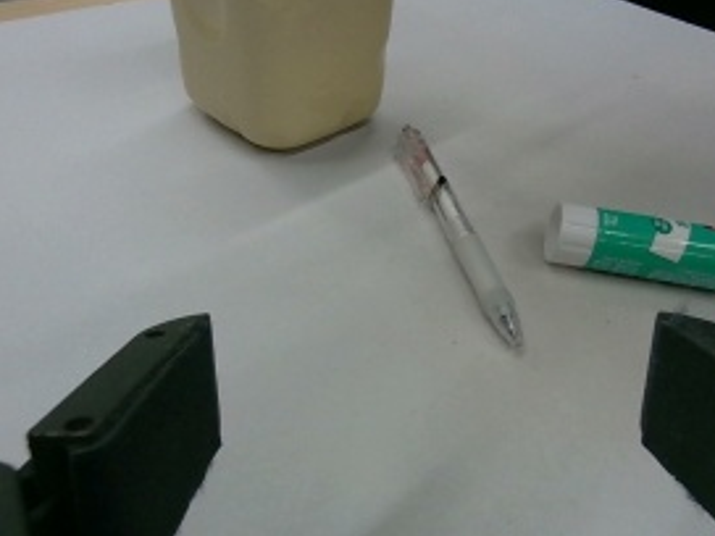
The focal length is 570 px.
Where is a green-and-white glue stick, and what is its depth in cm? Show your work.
Location: (671, 250)
Opposite edges: (669, 283), (680, 221)
Apparent span = √((680 − 669)² + (283 − 221)²) = 63 px
Real span ≈ 2.4 cm
Depth = focal length × real span ÷ apparent span = 570 × 2.4 ÷ 63 = 21.7 cm
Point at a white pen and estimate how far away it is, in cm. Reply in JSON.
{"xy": [416, 158], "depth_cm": 27.3}
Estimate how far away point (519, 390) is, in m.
0.189
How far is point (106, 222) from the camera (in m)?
0.226
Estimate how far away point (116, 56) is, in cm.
33.5
